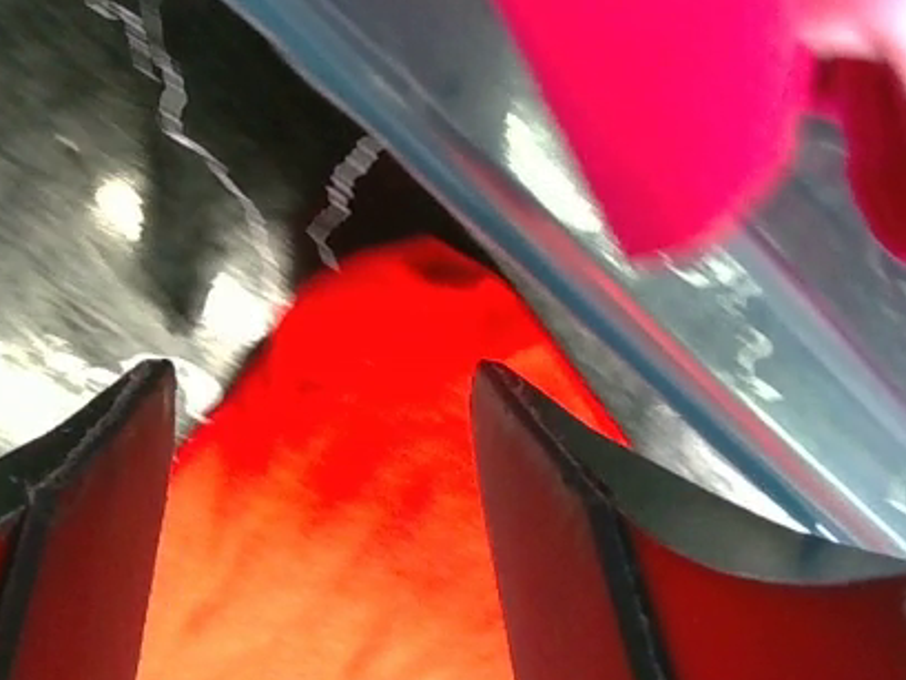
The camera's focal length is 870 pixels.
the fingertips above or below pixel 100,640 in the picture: above
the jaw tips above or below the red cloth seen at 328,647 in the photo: above
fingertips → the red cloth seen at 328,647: 8cm
